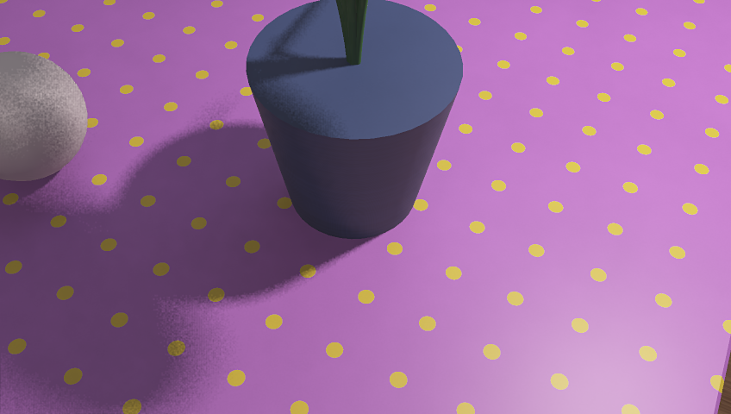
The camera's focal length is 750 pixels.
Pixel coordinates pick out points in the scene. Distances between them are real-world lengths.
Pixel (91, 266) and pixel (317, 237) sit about 4 inches from each other.
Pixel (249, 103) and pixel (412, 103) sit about 6 inches from each other.
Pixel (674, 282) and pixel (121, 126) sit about 12 inches from each other.
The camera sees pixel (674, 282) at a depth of 15 inches.
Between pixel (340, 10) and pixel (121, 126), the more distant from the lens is pixel (121, 126).
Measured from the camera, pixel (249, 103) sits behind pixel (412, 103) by 5 inches.
